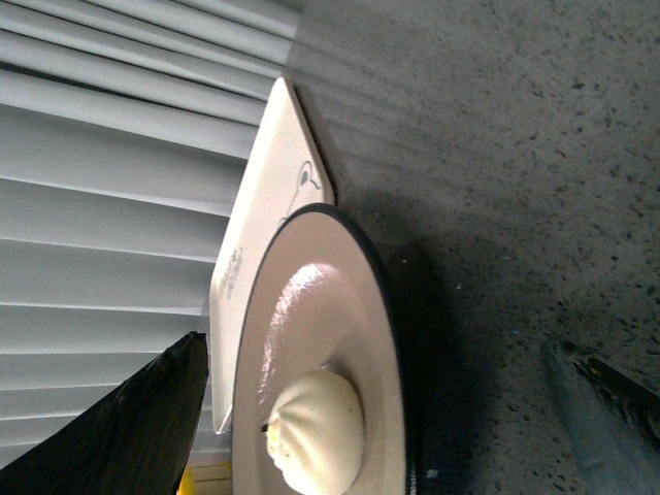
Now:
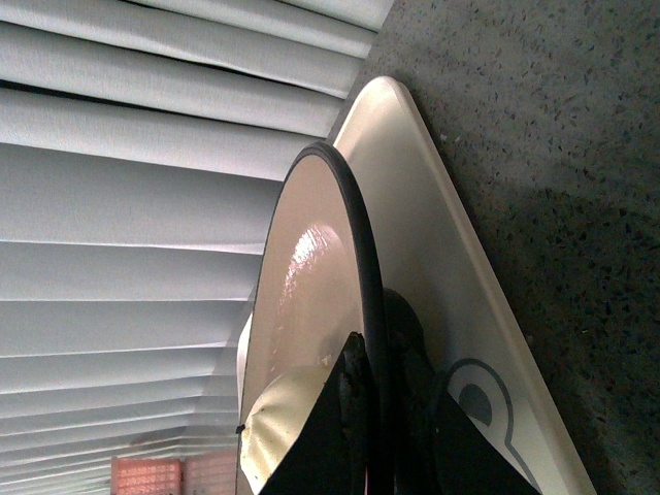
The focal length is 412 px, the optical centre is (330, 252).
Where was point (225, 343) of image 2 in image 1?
[199, 309]
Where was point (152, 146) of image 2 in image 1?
[166, 120]
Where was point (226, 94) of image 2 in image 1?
[209, 91]
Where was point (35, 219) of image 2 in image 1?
[88, 171]
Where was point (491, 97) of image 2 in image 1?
[313, 65]
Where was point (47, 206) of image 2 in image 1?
[97, 164]
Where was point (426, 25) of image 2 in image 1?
[298, 49]
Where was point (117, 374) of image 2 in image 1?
[109, 342]
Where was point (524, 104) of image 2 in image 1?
[319, 63]
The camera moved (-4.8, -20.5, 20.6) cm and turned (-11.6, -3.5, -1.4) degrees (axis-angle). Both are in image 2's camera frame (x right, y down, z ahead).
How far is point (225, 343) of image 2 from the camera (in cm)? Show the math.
Same point in image 1: (199, 309)
Lens distortion: small
Corrected for the turn = (199, 309) rotated by (11.6, 3.5, 1.4) degrees = (227, 222)
Disparity in y = 222 - 343 = -121 px
Pixels from centre = 222 - 252 = -30 px
Depth = (focal length · move down - pixels from centre · move ahead) / disparity = (412 · (-20.5) - (-30) · 20.6) / (-121) = (-8446 - (-618)) / (-121) = -7828 / (-121) = 64.7 cm
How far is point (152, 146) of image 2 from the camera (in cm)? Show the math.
Same point in image 1: (166, 120)
Lens distortion: small
Corrected for the turn = (166, 120) rotated by (11.6, 3.5, 1.4) degrees = (186, 21)
Disparity in y = 21 - 146 = -125 px
Pixels from centre = 21 - 252 = -231 px
Depth = (focal length · move down - pixels from centre · move ahead) / disparity = (412 · (-20.5) - (-231) · 20.6) / (-125) = (-8446 - (-4758.6)) / (-125) = -3687.4 / (-125) = 29.5 cm
